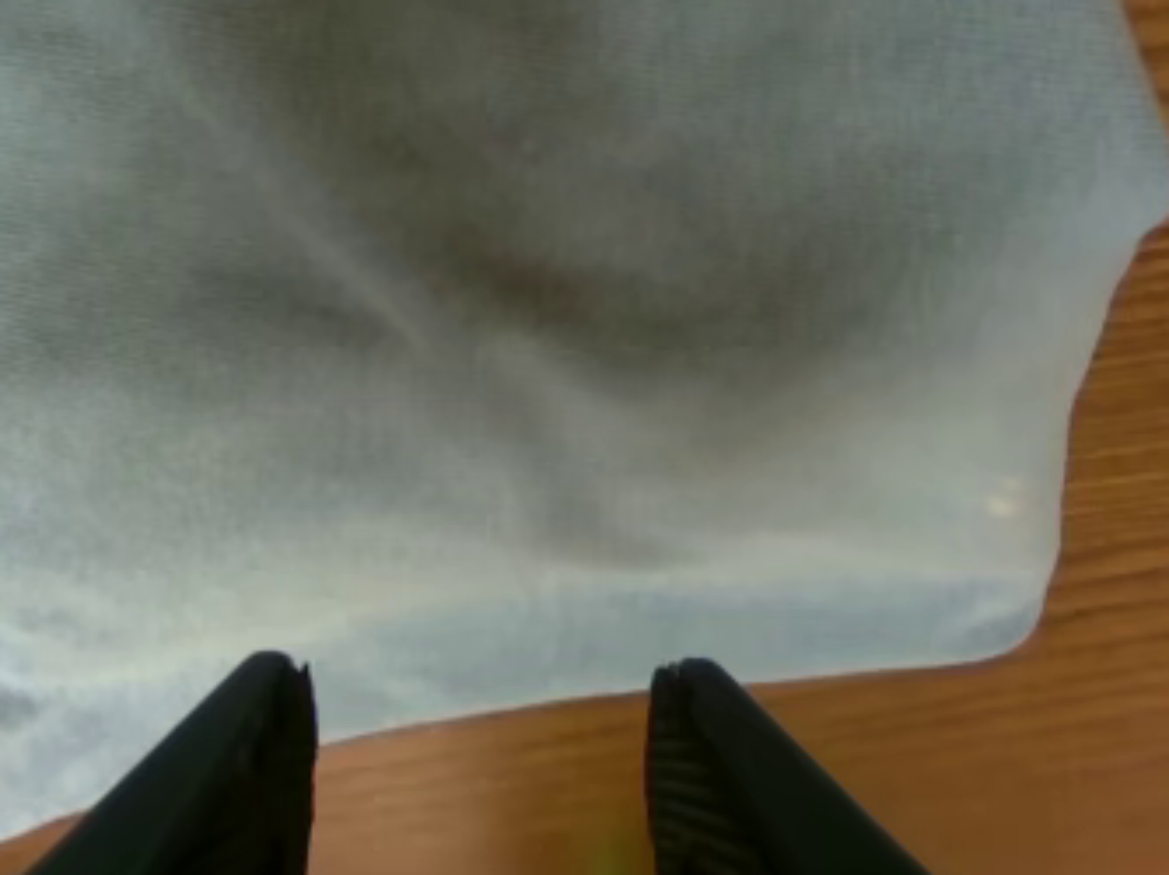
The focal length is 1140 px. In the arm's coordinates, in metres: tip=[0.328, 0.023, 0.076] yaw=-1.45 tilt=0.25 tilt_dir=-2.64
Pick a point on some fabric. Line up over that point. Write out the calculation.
Fabric: pixel (365, 232)
Going straight down, the gripper lands at: (427, 235)
Gap right in the image ≈ -0.008 m
Gap up in the image ≈ 0.000 m
Image right, in the arm's axes = (cos(yaw), sin(yaw)) = (cos(-1.45), sin(-1.45)) = (0.121, -0.993)
Image up, in the arm's axes = (-sin(yaw), cos(yaw)) = (0.993, 0.121)
Move = gap right × image right + gap up × image up = -0.008 × (0.121, -0.993) + 0.000 × (0.993, 0.121) = (-0.001, 0.008) m
Goal = tip + move = (0.328, 0.023) + (-0.001, 0.008) = (0.327, 0.031) m
Distance to move = √((-0.001)² + 0.008²) = 0.008 m
Lined up already (within 0.02 m)? 0.008 < 0.02, so yes
